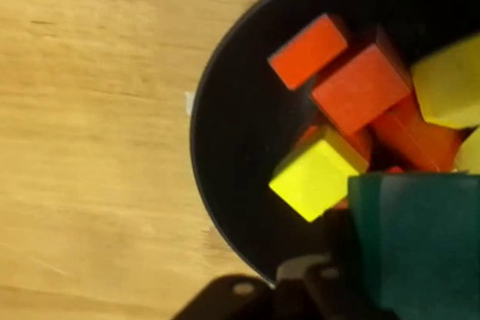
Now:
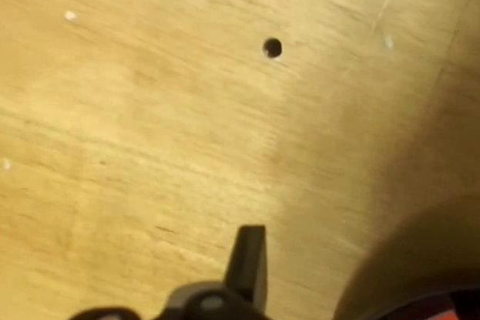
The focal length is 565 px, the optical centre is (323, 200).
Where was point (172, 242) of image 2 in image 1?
[54, 34]
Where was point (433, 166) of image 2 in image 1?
out of view
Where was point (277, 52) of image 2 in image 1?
out of view
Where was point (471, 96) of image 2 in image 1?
out of view
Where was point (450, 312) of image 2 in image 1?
[323, 25]
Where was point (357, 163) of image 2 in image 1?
out of view
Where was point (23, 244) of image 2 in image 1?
out of view
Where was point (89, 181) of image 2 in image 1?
out of view
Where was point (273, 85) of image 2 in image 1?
out of view
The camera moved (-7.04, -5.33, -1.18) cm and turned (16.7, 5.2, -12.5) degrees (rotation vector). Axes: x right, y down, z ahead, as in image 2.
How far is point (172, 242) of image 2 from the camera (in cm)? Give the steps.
In image 1: (54, 34)
Lens distortion: small
Without the rotation = (54, 34) rotated by (-16.7, -5.2, 12.5) degrees = (31, 140)
Disparity in x = 31 - 172 = -141 px
Pixels from centre = 31 - 323 = -292 px
Depth = (focal length * move right - pixels from centre * move ahead) / disparity = (565 * (-7.04) - (-292) * (-1.18)) / (-141) = (-3977.6 - 344.56) / (-141) = -4322.16 / (-141) = 30.7 cm
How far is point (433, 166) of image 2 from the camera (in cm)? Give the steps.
In image 1: out of view, so can't triangulate
Depth ~ 27.9 cm
